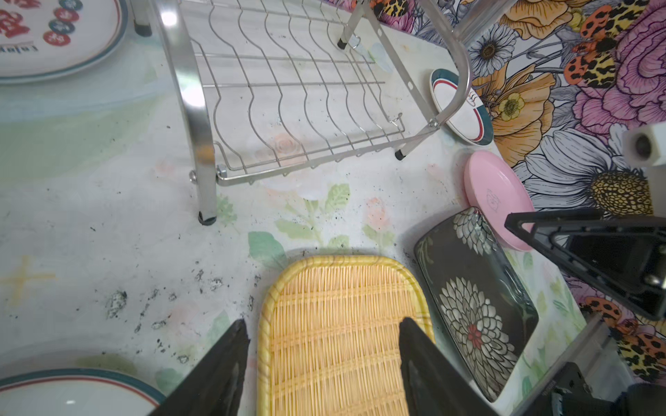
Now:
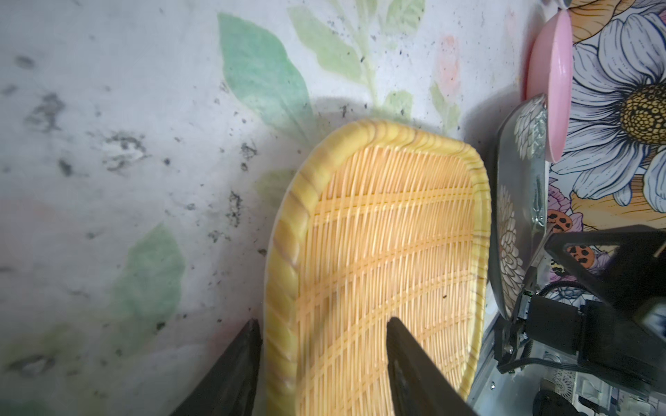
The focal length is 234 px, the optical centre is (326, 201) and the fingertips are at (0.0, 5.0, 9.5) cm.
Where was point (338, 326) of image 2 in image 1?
[302, 366]
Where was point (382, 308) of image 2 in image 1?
[340, 366]
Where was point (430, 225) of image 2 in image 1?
[373, 309]
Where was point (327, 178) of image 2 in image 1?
[282, 286]
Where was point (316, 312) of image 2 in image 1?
[284, 351]
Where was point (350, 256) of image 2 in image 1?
[307, 325]
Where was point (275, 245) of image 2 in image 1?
[262, 314]
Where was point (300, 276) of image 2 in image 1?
[273, 328]
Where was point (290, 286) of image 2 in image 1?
[267, 329]
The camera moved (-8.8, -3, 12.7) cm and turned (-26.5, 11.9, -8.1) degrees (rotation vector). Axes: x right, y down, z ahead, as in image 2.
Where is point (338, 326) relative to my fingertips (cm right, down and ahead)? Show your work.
Match in image 1: (302, 366)
Lens distortion: small
With the camera's turn undone = (302, 366) rotated by (26.5, -11.9, 8.1) degrees = (246, 233)
Shift in y = 233 - 326 = -93 px
Pixels from centre = 233 - 201 = 32 px
Depth = (focal length × move down - pixels from centre × move ahead) / shift = (234 × (-3) - 32 × 12.7) / (-93) = (-702 - 406.4) / (-93) = -1108.4 / (-93) = 11.9 cm
Right of the camera ≈ 0.6 cm
Down from the camera ≈ 6.0 cm
From the fingertips = (right, down, depth) - fingertips = (0.6, 6.0, 11.9) - (0.0, 5.0, 9.5) = (0.6, 1.0, 2.4) cm
Between the fingers? no
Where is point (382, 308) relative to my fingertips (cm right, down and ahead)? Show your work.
Match in image 1: (340, 366)
Lens distortion: small
With the camera's turn undone = (340, 366) rotated by (26.5, -11.9, 8.1) degrees = (279, 235)
Shift in x = 279 - 382 = -103 px
Pixels from centre = 279 - 326 = -47 px
Depth = (focal length × move right - pixels from centre × move ahead) / shift = (234 × (-8.8) - (-47) × 12.7) / (-103) = (-2059.2 - (-596.9)) / (-103) = -1462.3 / (-103) = 14.2 cm
Right of the camera ≈ 3.4 cm
Down from the camera ≈ 6.1 cm
From the fingertips = (right, down, depth) - fingertips = (3.4, 6.1, 14.2) - (0.0, 5.0, 9.5) = (3.4, 1.1, 4.7) cm
Between the fingers? no
